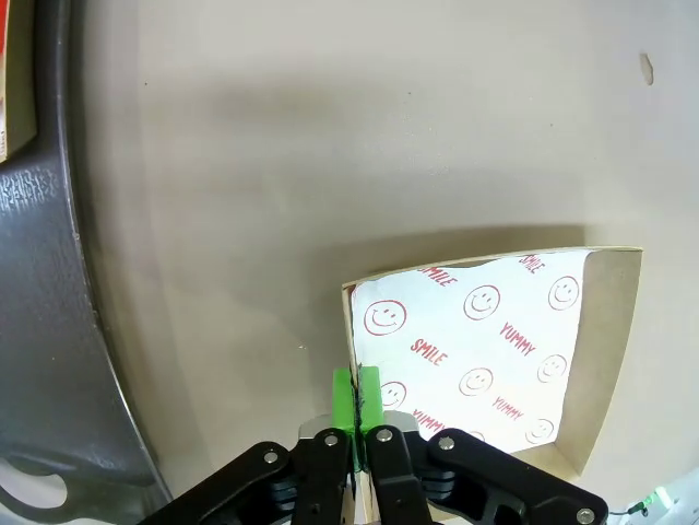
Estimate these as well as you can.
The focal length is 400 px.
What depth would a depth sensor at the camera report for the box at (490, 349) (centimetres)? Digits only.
18.0
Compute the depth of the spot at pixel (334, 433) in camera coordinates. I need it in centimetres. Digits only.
10.2
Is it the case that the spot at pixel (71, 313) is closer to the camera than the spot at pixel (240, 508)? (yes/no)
No
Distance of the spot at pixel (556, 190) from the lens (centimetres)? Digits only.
15.6
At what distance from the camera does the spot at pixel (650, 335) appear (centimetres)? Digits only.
18.9
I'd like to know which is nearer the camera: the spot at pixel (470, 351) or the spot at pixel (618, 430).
spot at pixel (470, 351)
